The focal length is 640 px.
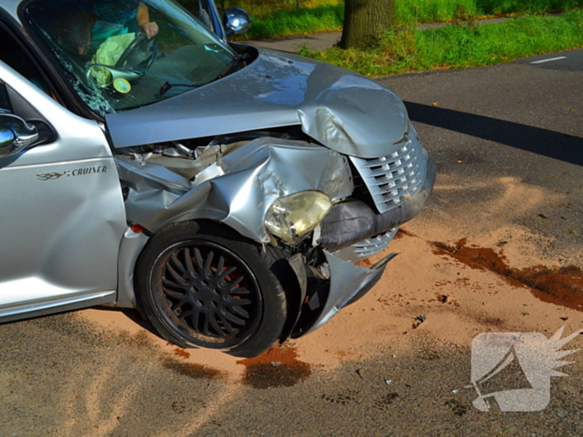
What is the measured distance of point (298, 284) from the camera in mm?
3324

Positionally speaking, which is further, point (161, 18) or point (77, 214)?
point (161, 18)

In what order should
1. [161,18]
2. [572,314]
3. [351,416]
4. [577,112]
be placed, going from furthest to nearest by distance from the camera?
[577,112]
[161,18]
[572,314]
[351,416]

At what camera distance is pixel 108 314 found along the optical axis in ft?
13.8

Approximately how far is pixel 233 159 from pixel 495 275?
208 centimetres

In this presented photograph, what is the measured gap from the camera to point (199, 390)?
11.3 ft

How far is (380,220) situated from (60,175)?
176 cm

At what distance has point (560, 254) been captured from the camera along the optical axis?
182 inches

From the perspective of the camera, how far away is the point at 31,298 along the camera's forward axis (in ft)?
11.7

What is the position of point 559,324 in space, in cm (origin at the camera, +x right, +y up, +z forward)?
(158, -63, 381)

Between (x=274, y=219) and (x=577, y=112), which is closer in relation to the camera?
(x=274, y=219)

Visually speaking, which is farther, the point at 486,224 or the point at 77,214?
the point at 486,224

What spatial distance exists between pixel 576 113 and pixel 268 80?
5.40 metres

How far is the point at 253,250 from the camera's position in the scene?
328 cm

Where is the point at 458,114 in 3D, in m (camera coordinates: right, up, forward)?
(2.10, 1.31, 8.13)

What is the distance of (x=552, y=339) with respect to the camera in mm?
3677

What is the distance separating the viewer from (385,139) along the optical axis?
12.3 feet

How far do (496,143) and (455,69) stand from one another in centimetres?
396

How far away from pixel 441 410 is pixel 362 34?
8.68m

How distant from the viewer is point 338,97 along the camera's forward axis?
12.7ft

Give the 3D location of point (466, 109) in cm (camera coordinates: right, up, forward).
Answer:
(227, 142, 833)

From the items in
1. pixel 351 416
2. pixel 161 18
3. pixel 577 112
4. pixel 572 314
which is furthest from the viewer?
pixel 577 112

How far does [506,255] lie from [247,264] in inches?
86.7
